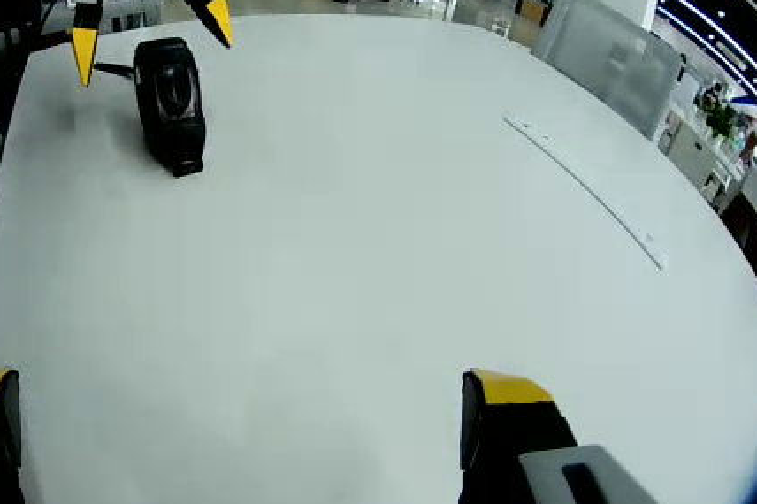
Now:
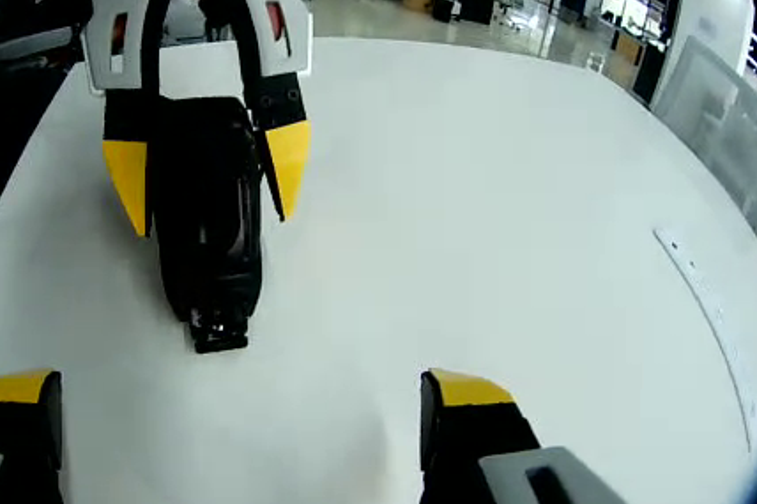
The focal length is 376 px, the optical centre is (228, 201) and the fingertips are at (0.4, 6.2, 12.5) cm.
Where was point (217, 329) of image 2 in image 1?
[185, 163]
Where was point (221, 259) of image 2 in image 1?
[180, 120]
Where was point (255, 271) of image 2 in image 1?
[202, 123]
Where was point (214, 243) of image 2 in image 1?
[172, 111]
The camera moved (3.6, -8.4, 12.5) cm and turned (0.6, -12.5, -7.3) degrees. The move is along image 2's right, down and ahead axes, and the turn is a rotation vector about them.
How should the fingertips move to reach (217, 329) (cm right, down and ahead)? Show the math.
In image 1: (185, 163)
Lens distortion: small
Corrected for the turn = (185, 163) rotated by (-0.6, 12.5, 7.3) degrees = (272, 167)
Parallax in y = 167 - 329 = -162 px
Pixels from centre = 167 - 201 = -34 px
Depth = (focal length * move down - pixels from centre * move ahead) / parallax = (376 * (-8.4) - (-34) * 12.5) / (-162) = (-3158.4 - (-425)) / (-162) = -2733.4 / (-162) = 16.9 cm
Right of the camera ≈ -0.5 cm
Down from the camera ≈ 6.0 cm
From the fingertips = (right, down, depth) - fingertips = (-0.5, 6.0, 16.9) - (0.4, 6.2, 12.5) = (-0.9, -0.2, 4.4) cm
Between the fingers? no
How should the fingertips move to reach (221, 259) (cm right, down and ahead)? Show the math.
In image 1: (180, 120)
Lens distortion: small
Corrected for the turn = (180, 120) rotated by (-0.6, 12.5, 7.3) degrees = (273, 124)
Parallax in y = 124 - 259 = -135 px
Pixels from centre = 124 - 201 = -77 px
Depth = (focal length * move down - pixels from centre * move ahead) / parallax = (376 * (-8.4) - (-77) * 12.5) / (-135) = (-3158.4 - (-962.5)) / (-135) = -2195.9 / (-135) = 16.3 cm
Right of the camera = (x - centre x) * depth / focal length = (221 - 228) * 16.3 / 376 = -0.3 cm
Down from the camera = (y - centre y) * depth / focal length = (259 - 201) * 16.3 / 376 = 2.5 cm
From the fingertips = (right, down, depth) - fingertips = (-0.3, 2.5, 16.3) - (0.4, 6.2, 12.5) = (-0.7, -3.7, 3.8) cm
Between the fingers? no
